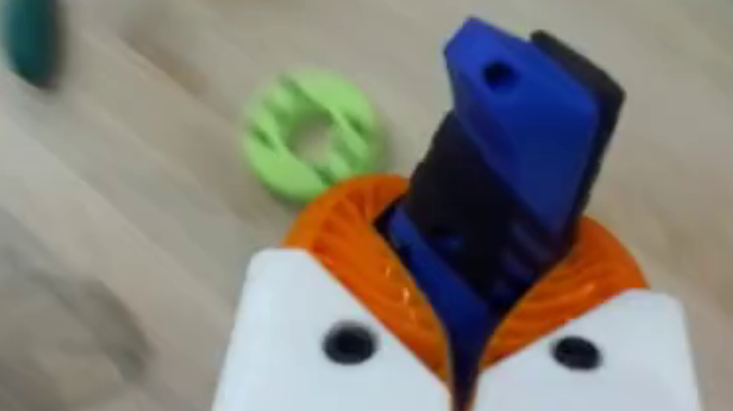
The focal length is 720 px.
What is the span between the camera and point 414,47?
1.666ft

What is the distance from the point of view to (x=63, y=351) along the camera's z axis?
47.0 centimetres

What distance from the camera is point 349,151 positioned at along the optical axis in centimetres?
46.6

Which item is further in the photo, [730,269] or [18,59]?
[18,59]

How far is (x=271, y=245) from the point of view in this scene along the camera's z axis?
18.67 inches

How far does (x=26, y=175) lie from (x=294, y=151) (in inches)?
7.37

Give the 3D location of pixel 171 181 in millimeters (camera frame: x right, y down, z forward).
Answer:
(-130, -17, 500)

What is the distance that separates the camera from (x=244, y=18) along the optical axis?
0.54m

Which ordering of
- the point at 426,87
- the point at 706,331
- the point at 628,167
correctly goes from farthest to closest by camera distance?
the point at 426,87
the point at 628,167
the point at 706,331

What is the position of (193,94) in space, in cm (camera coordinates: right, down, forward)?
(-12.2, -7.9, 52.1)

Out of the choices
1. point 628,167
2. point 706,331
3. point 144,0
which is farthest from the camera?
point 144,0

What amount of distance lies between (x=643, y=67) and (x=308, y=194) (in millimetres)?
246

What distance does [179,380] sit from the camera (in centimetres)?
45.3

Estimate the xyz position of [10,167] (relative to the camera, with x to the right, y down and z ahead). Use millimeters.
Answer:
(-244, -27, 521)

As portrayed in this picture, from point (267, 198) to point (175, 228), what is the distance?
0.06m

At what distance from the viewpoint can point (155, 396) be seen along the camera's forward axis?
45.2 cm

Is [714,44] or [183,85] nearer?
[714,44]

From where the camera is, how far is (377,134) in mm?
471

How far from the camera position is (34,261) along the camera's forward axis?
495 millimetres

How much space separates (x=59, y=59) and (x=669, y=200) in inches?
17.46

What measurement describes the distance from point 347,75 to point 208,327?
7.62 inches

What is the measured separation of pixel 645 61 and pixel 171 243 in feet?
1.13

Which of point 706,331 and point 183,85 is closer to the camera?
point 706,331
